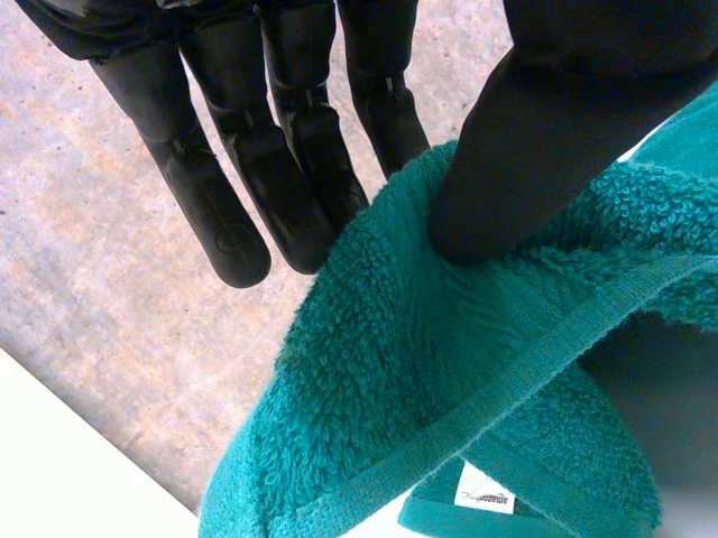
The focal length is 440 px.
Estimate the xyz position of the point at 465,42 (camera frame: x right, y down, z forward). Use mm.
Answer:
(157, -347, 657)

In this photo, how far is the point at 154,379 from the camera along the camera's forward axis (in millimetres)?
614

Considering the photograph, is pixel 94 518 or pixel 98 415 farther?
pixel 98 415

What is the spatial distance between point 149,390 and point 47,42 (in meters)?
0.476

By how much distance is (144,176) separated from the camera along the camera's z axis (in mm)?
591

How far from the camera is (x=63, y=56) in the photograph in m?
0.562

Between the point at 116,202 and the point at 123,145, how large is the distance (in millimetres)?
77

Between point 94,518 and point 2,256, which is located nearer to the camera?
point 94,518

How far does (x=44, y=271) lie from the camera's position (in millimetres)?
578

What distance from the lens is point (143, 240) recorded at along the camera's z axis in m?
0.597

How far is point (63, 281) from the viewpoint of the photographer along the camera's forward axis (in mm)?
583

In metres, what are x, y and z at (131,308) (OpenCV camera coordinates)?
(-0.313, 0.049, 0.601)

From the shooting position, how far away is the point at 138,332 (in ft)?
1.987

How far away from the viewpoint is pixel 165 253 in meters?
0.604

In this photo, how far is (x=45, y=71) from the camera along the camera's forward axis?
0.559 m

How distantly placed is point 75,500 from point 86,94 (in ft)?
1.621

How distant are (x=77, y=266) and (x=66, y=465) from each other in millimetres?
249

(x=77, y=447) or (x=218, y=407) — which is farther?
(x=218, y=407)

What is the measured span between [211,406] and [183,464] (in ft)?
0.309

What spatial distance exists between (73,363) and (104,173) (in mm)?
262

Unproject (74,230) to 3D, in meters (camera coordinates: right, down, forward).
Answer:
(-0.379, -0.057, 0.580)
